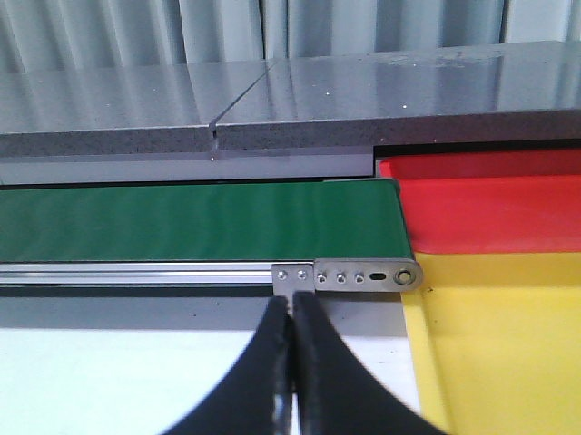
<question>Horizontally speaking, is the yellow tray at <493, 319> right of the tool tip?</question>
<answer>Yes.</answer>
<question>The yellow tray at <493, 319> — depth?</question>
<answer>Around 36.4 cm.</answer>
